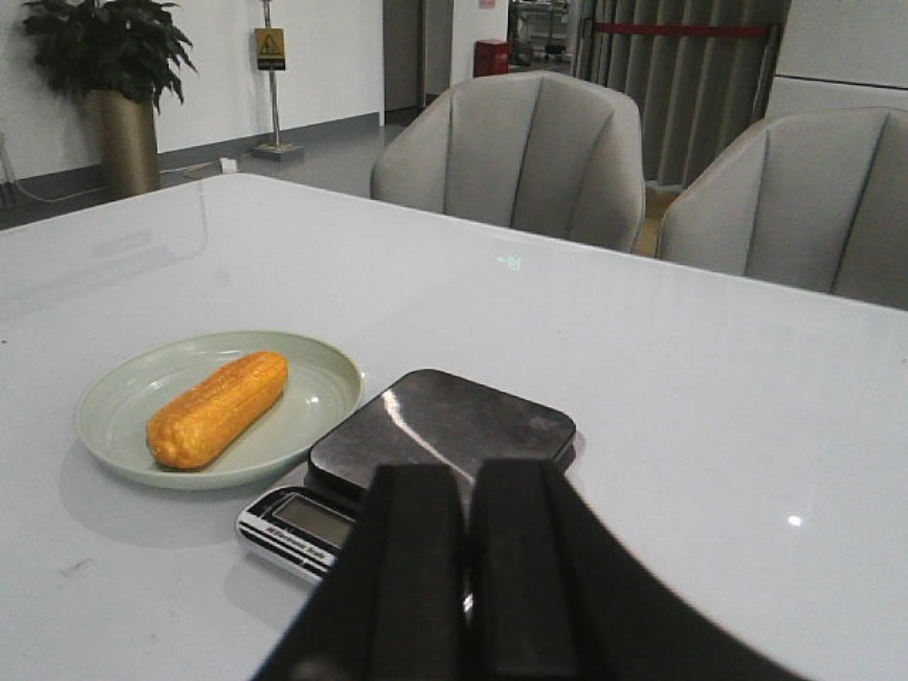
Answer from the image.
(1) Suppose the photo fades out column by column, beginning on the left. Is the corn gone before the middle of the picture?
Options: no | yes
Solution: yes
(2) Taking x to grow rightward, would the offset dx = x_centre - x_object for the corn be negative or positive?
Options: negative | positive
Solution: positive
